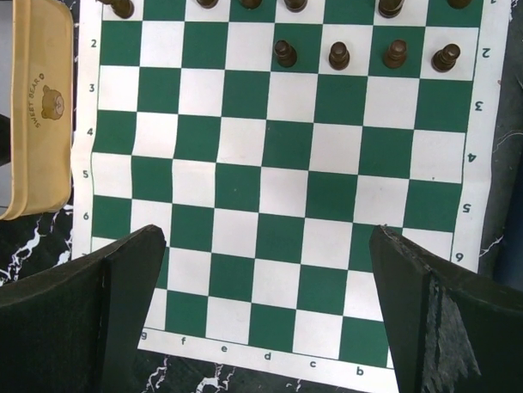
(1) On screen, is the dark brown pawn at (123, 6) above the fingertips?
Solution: yes
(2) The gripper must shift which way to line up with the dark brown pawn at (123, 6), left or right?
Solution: left
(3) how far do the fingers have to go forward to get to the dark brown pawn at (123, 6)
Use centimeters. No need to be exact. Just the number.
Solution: 22
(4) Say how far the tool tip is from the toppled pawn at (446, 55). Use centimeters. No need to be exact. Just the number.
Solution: 18
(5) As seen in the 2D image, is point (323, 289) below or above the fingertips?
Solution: below
